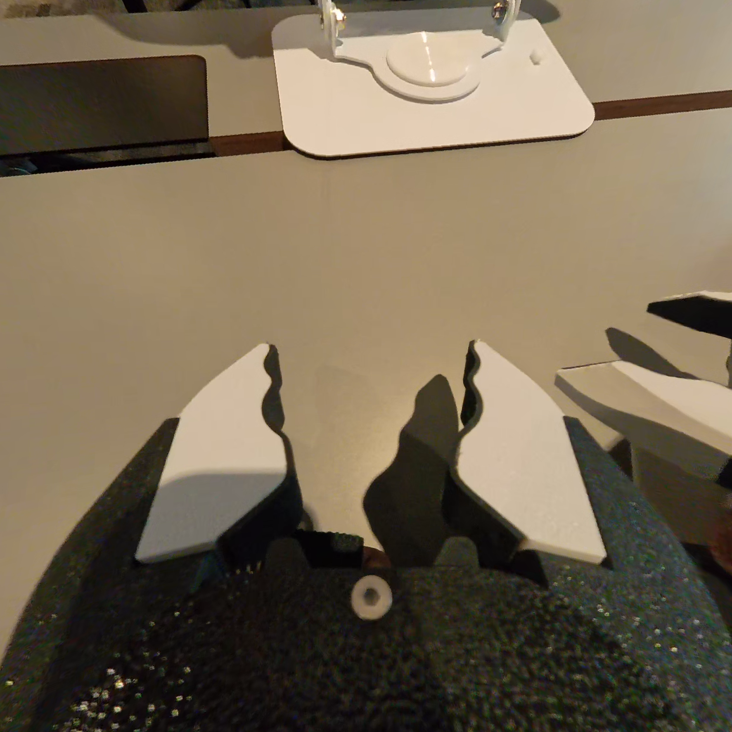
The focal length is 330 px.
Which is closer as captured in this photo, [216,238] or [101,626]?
[101,626]

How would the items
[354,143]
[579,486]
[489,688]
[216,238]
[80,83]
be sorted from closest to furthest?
[489,688] < [579,486] < [216,238] < [354,143] < [80,83]

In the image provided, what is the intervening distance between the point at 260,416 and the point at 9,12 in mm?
2925

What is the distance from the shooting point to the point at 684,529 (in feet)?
0.355

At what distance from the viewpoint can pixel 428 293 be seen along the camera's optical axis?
0.187 meters

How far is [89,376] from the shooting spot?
0.542 ft

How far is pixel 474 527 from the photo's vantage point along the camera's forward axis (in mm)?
68

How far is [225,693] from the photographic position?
0.040 meters

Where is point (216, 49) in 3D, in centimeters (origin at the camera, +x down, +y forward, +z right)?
(-24.6, 27.0, -11.7)

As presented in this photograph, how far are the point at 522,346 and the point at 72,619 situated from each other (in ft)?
0.605

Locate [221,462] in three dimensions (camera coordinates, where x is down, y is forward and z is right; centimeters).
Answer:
(2.2, 7.6, -3.3)

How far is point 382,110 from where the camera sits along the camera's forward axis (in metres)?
0.240

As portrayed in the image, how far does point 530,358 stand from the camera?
172 mm

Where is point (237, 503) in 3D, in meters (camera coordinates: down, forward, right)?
(0.028, 0.067, -0.026)

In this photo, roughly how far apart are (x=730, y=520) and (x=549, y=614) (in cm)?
9.2

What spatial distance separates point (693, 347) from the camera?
176 mm

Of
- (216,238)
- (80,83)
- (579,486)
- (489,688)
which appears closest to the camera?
(489,688)

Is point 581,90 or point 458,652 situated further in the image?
point 581,90

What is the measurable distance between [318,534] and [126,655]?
0.331 feet

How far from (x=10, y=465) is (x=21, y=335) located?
6.6 cm

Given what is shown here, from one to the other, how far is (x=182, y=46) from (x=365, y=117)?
0.165m

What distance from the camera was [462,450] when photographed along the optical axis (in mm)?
80

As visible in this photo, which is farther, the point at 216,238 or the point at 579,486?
the point at 216,238
